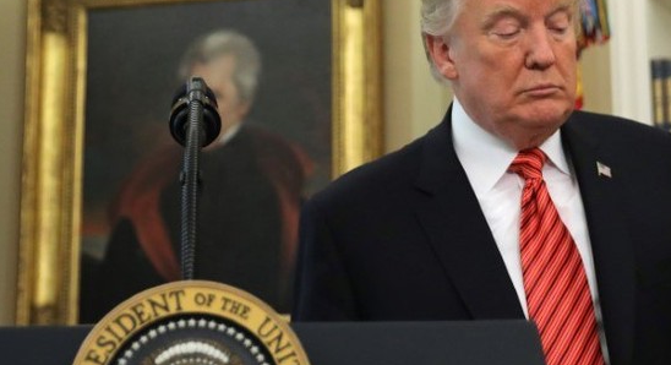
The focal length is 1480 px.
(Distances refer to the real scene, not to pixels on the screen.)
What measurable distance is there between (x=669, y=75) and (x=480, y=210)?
103 inches

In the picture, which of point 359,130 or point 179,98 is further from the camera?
point 359,130

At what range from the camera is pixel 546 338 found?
185 cm

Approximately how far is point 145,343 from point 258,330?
10 cm

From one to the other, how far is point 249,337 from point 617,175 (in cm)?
94

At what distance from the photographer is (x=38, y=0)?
5242 mm

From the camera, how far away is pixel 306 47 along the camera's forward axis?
498 cm

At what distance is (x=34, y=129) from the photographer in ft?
16.9

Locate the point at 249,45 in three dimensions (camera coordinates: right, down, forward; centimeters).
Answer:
(-29, -46, 504)

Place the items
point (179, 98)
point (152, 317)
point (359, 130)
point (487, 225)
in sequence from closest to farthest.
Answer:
1. point (152, 317)
2. point (179, 98)
3. point (487, 225)
4. point (359, 130)

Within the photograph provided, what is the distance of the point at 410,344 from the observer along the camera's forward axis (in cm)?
127

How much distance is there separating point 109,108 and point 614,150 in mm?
3303

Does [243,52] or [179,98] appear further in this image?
[243,52]

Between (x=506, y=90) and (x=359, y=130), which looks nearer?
(x=506, y=90)

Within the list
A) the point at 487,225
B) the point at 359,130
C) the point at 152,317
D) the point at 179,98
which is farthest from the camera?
the point at 359,130

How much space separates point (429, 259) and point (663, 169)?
1.25ft

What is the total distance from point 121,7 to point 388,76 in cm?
101

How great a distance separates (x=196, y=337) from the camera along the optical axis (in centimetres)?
123

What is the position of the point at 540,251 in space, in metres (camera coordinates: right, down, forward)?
(0.27, 0.09, 1.93)

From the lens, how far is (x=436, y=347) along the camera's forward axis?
127cm

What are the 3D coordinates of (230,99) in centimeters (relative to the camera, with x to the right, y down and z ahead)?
(-35, -28, 501)

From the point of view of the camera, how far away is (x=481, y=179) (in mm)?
2052

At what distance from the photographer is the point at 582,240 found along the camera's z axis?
1966mm
